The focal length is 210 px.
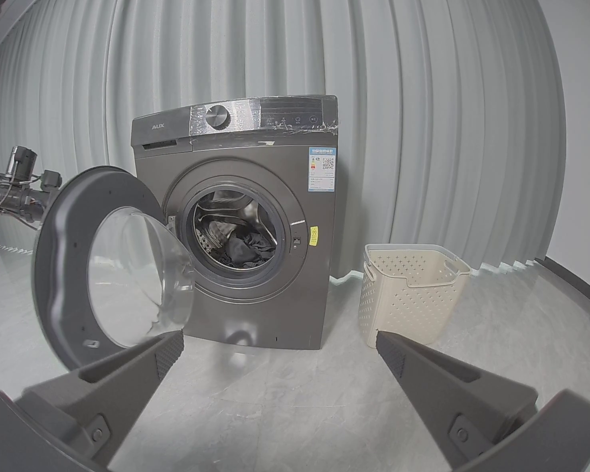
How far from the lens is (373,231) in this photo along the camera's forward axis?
1146mm

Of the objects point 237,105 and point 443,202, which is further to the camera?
point 443,202

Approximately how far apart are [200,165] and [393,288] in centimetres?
68.1

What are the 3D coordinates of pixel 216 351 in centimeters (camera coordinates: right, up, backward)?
(-29.7, -45.3, -71.1)

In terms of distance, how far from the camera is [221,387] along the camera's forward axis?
0.570m

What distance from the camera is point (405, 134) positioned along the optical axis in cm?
95.1

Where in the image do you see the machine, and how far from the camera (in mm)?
(244,218), 824 mm

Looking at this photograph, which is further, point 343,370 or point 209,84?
point 209,84

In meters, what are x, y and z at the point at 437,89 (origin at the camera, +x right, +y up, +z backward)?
(0.780, 0.766, -0.835)

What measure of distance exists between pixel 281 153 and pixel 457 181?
1.141 m

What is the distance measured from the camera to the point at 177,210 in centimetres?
55.4

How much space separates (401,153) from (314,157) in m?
0.766

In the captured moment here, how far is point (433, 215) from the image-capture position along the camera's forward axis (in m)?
1.100

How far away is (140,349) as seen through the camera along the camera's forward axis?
2.66 inches

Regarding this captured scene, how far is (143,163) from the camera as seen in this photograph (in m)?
0.494

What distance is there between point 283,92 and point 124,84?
95.8cm

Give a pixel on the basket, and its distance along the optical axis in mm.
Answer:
(410, 291), 629 mm

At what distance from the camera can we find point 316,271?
600 millimetres
